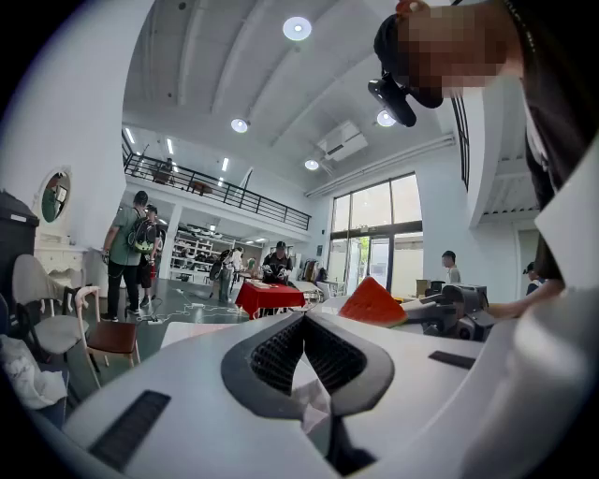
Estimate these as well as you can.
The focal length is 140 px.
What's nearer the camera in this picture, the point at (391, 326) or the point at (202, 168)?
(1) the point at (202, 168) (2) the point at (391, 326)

2

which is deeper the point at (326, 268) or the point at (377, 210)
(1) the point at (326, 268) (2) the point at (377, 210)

1

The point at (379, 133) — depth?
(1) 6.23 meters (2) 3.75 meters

2

